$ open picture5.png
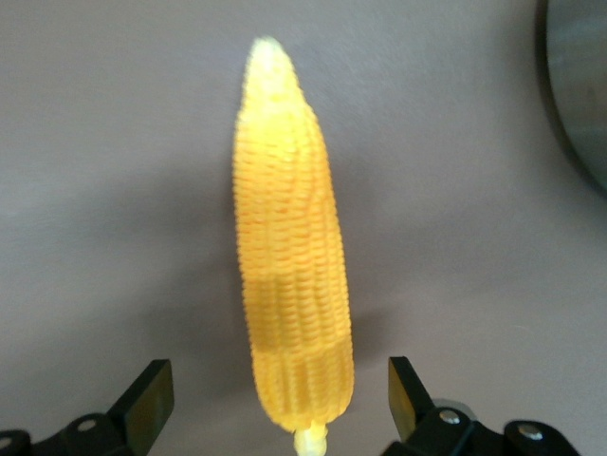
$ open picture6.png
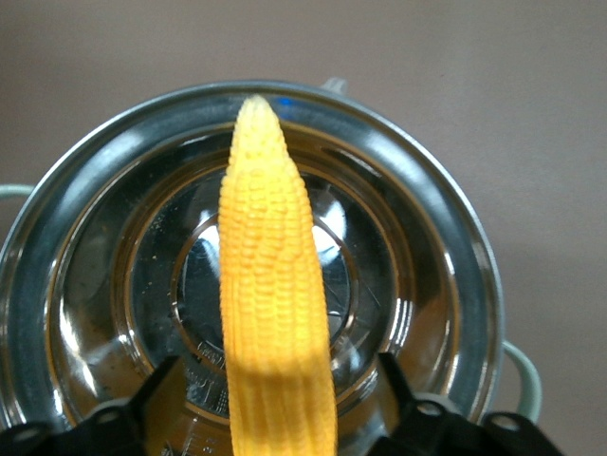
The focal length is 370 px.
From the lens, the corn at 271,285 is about 15 cm away.
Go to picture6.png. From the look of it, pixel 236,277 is 15 cm from the camera.
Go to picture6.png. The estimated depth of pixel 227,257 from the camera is 15 cm.
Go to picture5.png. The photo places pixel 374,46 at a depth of 17 cm.
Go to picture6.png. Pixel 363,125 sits 18 cm from the camera.
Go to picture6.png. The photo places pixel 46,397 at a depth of 17 cm.
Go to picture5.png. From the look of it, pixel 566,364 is 22 cm from the camera.
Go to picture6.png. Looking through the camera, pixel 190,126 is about 18 cm away.
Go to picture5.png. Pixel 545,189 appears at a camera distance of 20 cm.
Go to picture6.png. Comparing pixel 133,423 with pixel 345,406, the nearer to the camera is pixel 133,423.
